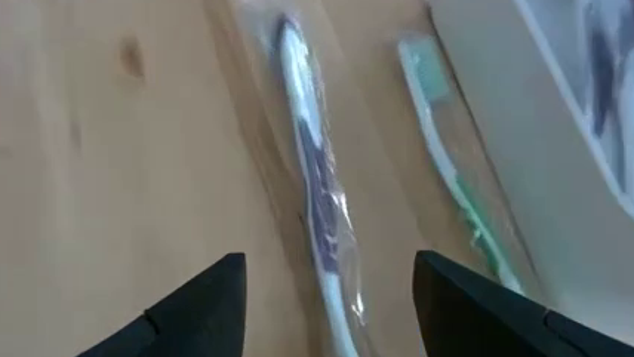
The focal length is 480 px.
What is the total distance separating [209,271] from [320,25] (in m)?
0.164

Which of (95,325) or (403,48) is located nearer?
(95,325)

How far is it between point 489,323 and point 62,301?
0.469ft

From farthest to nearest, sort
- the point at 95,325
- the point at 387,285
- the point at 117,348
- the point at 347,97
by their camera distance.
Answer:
the point at 347,97 → the point at 387,285 → the point at 95,325 → the point at 117,348

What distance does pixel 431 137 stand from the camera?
0.205 metres

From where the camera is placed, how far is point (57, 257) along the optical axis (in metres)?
0.165

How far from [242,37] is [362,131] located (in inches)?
2.72

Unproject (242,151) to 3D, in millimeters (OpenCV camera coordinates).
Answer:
(-30, -11, 194)

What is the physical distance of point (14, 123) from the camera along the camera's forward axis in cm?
18.3

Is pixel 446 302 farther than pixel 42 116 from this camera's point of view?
No

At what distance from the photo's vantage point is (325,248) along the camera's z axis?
0.178 meters

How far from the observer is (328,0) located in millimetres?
235

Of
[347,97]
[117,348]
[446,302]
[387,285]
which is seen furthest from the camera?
[347,97]

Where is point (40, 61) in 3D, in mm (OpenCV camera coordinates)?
(-115, -49, 196)

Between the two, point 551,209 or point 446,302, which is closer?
point 446,302

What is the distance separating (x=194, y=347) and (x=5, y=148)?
0.156m

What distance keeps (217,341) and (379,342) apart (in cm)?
10.6

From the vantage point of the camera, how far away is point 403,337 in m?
0.173

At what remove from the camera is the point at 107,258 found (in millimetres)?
168

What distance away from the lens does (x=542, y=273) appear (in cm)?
18.9

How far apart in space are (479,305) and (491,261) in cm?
11.7

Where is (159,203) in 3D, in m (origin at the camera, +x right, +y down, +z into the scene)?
(-0.060, 0.010, 0.179)

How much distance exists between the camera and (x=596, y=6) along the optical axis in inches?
7.09
